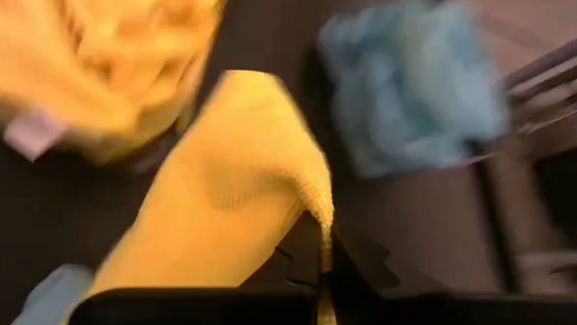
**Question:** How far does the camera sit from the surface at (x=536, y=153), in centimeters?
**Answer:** 216.7 centimeters

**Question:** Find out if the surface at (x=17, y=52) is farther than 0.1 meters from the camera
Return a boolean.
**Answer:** True

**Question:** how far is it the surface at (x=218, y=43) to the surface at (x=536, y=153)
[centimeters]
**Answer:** 258.8 centimeters

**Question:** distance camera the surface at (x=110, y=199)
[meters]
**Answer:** 0.274 meters

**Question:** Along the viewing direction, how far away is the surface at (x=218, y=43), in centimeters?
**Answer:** 36.8 centimeters

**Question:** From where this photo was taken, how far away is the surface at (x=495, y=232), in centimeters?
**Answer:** 46.8 centimeters

